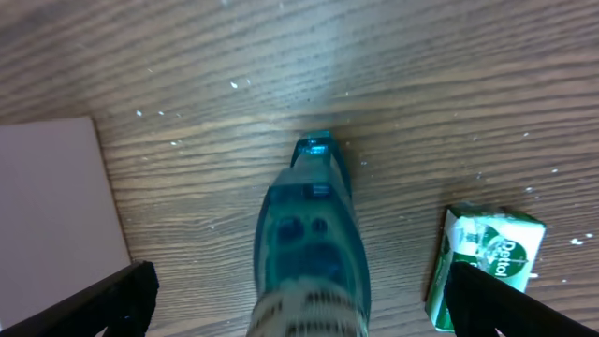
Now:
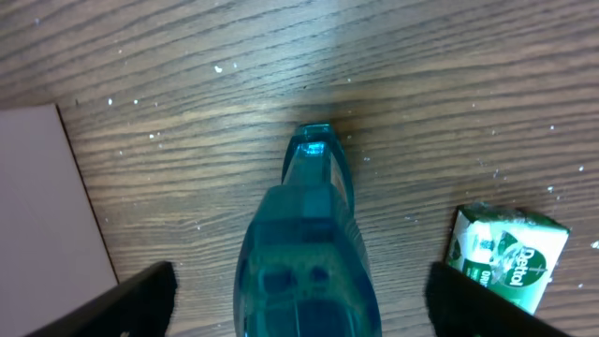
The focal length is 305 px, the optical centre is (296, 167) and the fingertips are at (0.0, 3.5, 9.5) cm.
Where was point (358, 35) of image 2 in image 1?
[354, 55]
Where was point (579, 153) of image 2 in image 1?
[552, 156]
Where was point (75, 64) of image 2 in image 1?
[111, 81]
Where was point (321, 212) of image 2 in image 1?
[321, 179]
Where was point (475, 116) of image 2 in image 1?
[458, 124]
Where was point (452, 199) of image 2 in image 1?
[441, 200]
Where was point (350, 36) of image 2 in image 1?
[347, 57]
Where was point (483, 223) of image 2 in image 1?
[468, 218]
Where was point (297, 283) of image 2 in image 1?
[304, 231]
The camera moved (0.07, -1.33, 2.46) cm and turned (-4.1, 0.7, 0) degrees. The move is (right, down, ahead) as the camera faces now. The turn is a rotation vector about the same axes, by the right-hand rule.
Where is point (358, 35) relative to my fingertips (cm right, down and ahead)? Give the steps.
Match in image 1: (354, 55)
Lens distortion: small
Corrected for the turn = (354, 55) rotated by (4.1, -0.7, 0) degrees = (352, 30)
Disparity in x = 352 - 358 = -6 px, too small to triangulate
Depth ≈ 17.1 cm
Right of the camera = (x - centre x) * depth / focal length = (358 - 296) * 17.1 / 305 = 3.5 cm
Down from the camera = (y - centre y) * depth / focal length = (35 - 167) * 17.1 / 305 = -7.4 cm
Offset = (right, down, depth) - fingertips = (3.5, -7.4, 17.1) - (0.0, 3.5, 9.5) = (3.5, -10.9, 7.6) cm
Between the fingers? no
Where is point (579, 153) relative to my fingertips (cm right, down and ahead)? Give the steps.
Match in image 1: (552, 156)
Lens distortion: small
Corrected for the turn = (552, 156) rotated by (4.1, -0.7, 0) degrees = (547, 134)
Disparity in x = 547 - 579 = -32 px
Pixels from centre = 547 - 296 = 251 px
Depth = (focal length * move right - pixels from centre * move ahead) / disparity = (305 * 0.07 - 251 * 2.46) / (-32) = (21.35 - 617.46) / (-32) = -596.11 / (-32) = 18.6 cm
Right of the camera ≈ 17.5 cm
Down from the camera ≈ -0.9 cm
Offset = (right, down, depth) - fingertips = (17.5, -0.9, 18.6) - (0.0, 3.5, 9.5) = (17.5, -4.4, 9.1) cm
Between the fingers? no
